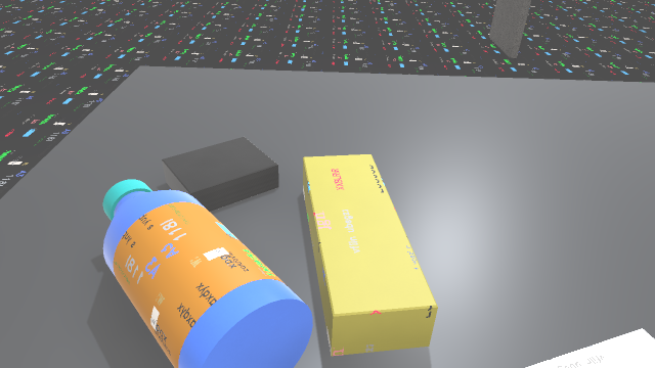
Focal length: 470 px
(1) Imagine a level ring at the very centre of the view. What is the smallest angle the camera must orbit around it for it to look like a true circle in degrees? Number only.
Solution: 57
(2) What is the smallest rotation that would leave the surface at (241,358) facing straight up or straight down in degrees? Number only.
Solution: 90
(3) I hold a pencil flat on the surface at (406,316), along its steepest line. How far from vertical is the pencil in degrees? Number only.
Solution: 0
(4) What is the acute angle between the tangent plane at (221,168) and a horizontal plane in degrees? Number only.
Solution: 0
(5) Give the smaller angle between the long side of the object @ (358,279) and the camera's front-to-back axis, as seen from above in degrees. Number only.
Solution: 9
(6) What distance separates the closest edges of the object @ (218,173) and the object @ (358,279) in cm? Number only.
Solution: 1.9
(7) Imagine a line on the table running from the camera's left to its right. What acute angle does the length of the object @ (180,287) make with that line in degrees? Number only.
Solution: 49
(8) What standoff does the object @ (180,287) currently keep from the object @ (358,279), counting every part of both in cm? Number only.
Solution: 1.0
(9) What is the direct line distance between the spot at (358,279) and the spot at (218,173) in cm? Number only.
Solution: 15.0
